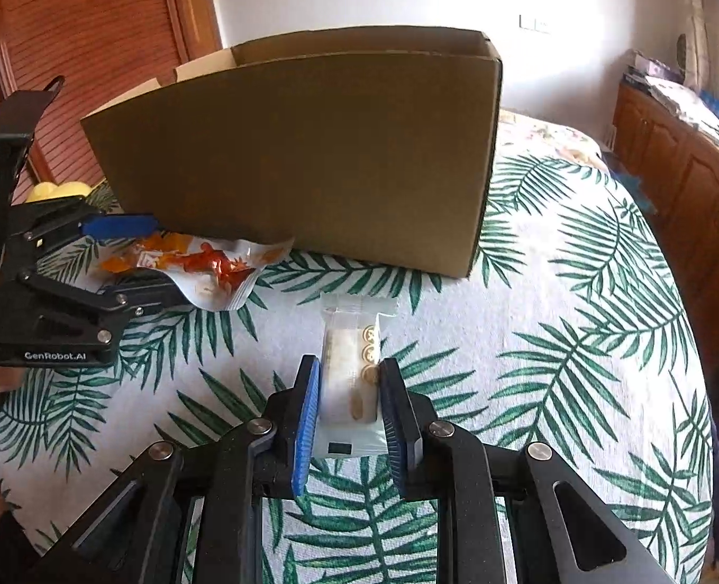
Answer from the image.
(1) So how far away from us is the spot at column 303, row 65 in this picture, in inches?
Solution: It's roughly 4.3 inches from the lens.
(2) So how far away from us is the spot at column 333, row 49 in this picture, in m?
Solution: About 0.283 meters from the camera.
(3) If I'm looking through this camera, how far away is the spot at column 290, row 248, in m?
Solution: 0.199 meters.
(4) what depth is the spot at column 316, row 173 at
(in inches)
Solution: About 6.1 inches from the camera.
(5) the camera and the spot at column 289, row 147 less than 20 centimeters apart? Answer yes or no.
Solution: yes
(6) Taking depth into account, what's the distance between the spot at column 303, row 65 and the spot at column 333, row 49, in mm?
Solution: Around 242 millimeters.
